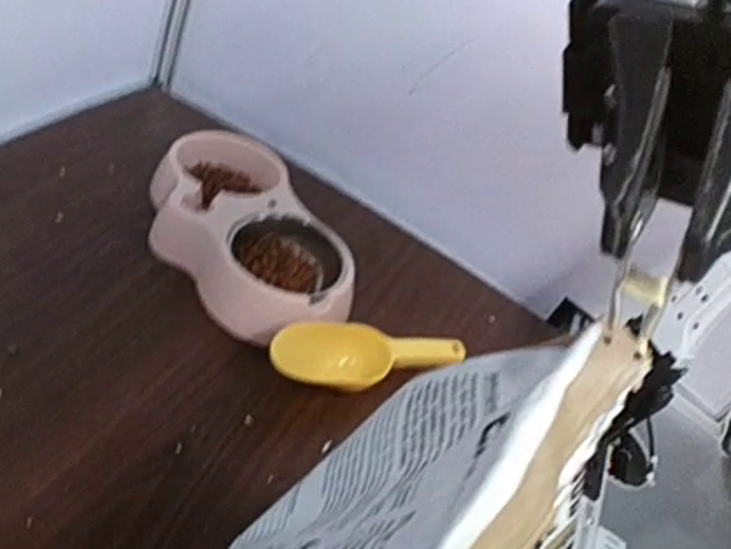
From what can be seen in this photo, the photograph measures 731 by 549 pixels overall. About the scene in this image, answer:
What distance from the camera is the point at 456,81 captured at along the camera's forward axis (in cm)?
72.9

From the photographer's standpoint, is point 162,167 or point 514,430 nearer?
point 514,430

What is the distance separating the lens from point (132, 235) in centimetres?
57.7

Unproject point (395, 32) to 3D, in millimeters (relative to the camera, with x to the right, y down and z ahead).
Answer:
(42, -316, 729)

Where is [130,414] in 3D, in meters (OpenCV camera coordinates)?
(-0.184, 0.107, 0.426)

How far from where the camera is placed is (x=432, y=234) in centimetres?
83.9

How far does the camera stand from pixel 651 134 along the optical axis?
0.137 meters

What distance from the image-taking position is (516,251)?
79.9 centimetres

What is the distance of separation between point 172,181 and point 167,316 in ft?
0.523

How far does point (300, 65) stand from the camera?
2.627 ft

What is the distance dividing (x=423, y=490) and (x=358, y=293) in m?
0.438

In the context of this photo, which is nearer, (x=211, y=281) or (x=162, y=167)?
(x=211, y=281)

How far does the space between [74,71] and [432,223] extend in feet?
1.765

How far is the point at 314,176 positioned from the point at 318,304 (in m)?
0.303

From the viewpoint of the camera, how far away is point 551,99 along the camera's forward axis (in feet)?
2.265

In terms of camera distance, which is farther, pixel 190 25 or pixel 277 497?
pixel 190 25

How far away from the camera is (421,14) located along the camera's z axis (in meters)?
0.704

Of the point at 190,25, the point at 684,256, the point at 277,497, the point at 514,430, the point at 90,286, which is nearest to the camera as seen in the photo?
the point at 684,256

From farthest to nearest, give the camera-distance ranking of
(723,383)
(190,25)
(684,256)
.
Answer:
(190,25), (723,383), (684,256)

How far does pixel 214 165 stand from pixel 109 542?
457mm

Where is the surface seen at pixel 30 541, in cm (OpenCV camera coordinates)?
(-22.3, 17.4, 32.0)

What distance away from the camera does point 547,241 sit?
0.774 m

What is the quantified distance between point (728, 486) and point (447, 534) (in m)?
0.711
